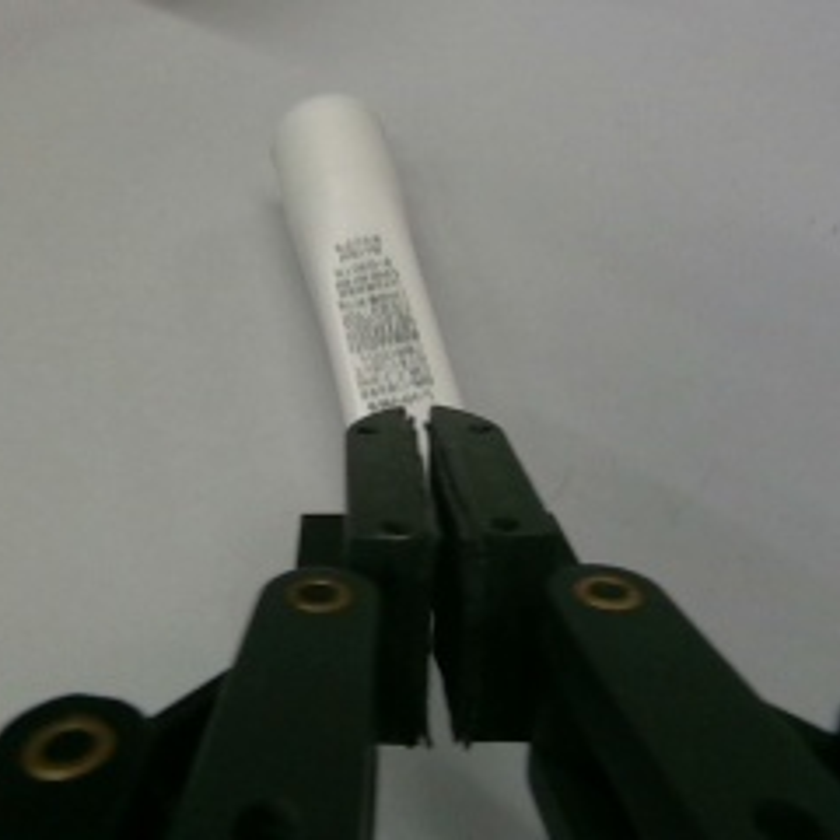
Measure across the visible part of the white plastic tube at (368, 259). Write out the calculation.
Actual size ~ 2.0 cm
Opposite edges: (307, 277), (411, 247)
Size in pixels = sqrt((411 - 307)**2 + (277 - 247)**2) = 108 px
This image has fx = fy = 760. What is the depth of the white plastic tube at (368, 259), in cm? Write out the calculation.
Depth = focal length * actual size / size in pixels = 760 * 2.0 / 108 = 14.1 cm
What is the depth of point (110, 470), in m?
0.14
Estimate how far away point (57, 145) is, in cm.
19.2
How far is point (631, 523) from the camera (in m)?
0.13
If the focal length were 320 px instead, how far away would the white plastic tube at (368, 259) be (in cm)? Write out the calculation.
Depth = focal length * actual size / size in pixels = 320 * 2.0 / 108 = 5.9 cm
